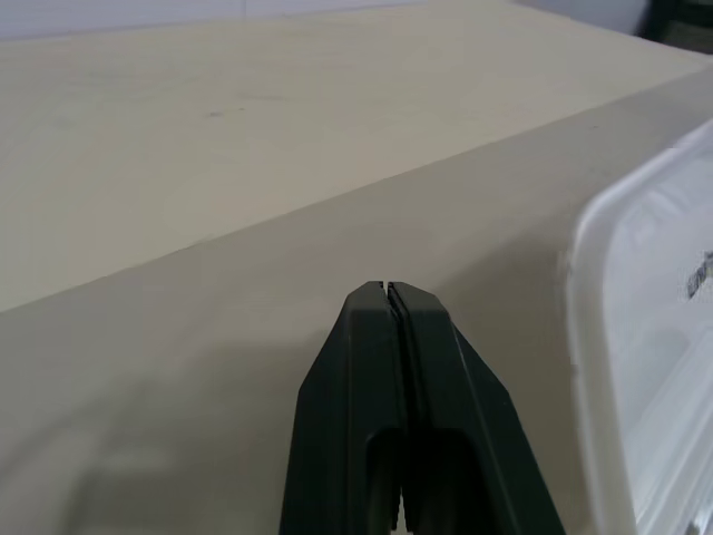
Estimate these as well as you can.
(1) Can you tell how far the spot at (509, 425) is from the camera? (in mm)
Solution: It's about 60 millimetres away.
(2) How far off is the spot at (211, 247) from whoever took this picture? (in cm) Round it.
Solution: Roughly 19 centimetres from the viewpoint.
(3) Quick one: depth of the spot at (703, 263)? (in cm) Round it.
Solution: Its depth is about 14 centimetres.
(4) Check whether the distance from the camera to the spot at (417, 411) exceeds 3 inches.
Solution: No
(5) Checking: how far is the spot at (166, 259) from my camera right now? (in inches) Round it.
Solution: Its depth is about 7 inches.
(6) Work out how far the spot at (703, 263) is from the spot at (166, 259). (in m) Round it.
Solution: That's roughly 0.19 metres.
